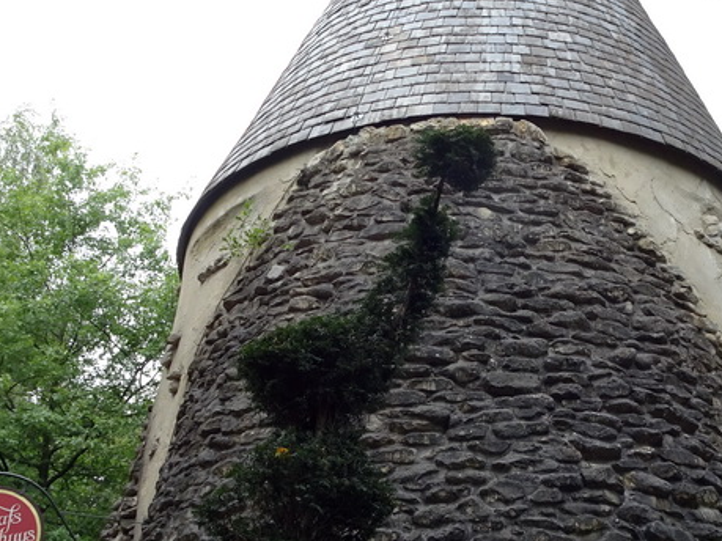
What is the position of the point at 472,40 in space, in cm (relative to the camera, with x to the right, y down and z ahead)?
(84, -173, 849)

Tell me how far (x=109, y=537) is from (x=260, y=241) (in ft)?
8.18

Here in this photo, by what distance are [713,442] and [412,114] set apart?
9.99ft

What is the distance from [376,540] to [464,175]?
202 centimetres

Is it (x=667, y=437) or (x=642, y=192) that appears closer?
(x=667, y=437)

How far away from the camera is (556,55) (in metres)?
8.40

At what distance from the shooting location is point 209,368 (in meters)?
7.71

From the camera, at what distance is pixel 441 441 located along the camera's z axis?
6354 mm

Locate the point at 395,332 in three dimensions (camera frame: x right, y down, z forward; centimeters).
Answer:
(18, 32, 580)

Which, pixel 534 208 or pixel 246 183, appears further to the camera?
pixel 246 183

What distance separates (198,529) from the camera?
670 centimetres

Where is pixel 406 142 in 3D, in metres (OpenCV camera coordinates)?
(0.32, -0.88, 7.81)

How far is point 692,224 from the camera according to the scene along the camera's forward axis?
794cm

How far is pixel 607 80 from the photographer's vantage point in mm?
8374

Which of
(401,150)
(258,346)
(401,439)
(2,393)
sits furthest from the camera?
(2,393)

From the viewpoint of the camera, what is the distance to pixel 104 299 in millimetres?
16974

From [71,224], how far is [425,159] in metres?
13.1

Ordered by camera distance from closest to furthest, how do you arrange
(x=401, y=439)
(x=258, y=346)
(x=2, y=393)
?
(x=258, y=346), (x=401, y=439), (x=2, y=393)

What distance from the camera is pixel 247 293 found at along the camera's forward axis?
25.5 ft

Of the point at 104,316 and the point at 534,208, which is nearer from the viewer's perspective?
the point at 534,208

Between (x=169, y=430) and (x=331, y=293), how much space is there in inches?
75.8

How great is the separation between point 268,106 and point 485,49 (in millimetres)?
1955

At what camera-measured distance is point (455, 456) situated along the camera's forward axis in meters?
6.26
